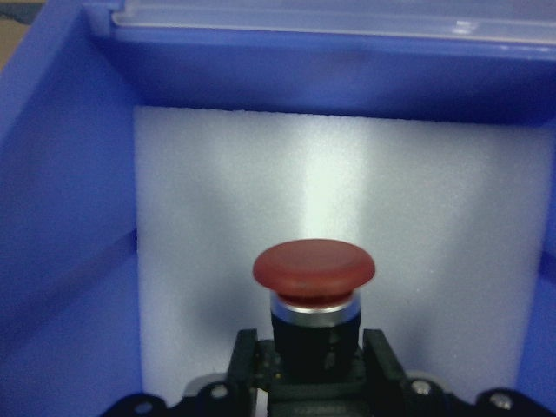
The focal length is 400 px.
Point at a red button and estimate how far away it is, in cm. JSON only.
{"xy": [314, 265], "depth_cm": 14.0}
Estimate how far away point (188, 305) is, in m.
0.183
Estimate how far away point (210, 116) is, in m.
0.167
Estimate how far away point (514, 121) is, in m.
0.162
